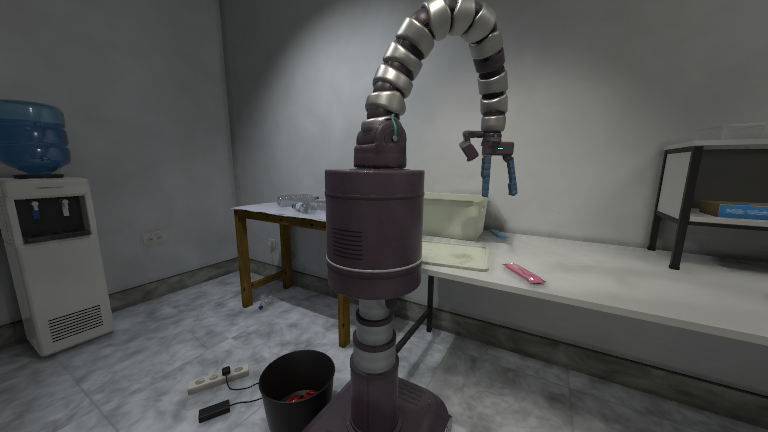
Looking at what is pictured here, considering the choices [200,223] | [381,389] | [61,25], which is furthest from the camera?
[200,223]

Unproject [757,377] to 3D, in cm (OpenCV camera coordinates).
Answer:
(153.9, 66.5, 116.2)

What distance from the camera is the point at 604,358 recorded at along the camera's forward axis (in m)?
1.413

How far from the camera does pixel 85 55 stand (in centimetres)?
180.9

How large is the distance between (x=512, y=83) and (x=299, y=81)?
1.521 m

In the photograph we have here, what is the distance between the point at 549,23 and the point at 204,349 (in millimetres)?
2506

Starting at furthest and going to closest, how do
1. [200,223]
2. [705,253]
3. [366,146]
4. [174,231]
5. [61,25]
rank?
1. [200,223]
2. [174,231]
3. [61,25]
4. [705,253]
5. [366,146]

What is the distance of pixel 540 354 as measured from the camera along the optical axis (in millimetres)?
1562

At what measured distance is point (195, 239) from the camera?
248.8 centimetres

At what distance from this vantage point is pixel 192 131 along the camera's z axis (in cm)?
238.7

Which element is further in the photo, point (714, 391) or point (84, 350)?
point (84, 350)

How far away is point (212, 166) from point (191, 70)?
0.789 meters

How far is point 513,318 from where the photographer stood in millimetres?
1616

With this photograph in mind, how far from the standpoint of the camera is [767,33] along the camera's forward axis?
101.9 cm

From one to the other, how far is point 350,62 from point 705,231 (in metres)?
2.046

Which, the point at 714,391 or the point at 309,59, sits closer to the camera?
the point at 714,391

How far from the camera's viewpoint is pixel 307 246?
2374 mm

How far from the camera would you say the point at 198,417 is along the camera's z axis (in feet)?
3.839

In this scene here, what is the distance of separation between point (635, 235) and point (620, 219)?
3.63 inches

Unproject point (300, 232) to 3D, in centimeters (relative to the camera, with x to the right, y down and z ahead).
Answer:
(-70.8, 14.0, 239.1)

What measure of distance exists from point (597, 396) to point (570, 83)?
4.844 feet

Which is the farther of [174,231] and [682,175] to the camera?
[174,231]

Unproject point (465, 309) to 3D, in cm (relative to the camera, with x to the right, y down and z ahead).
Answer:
(50.7, 58.2, 175.4)
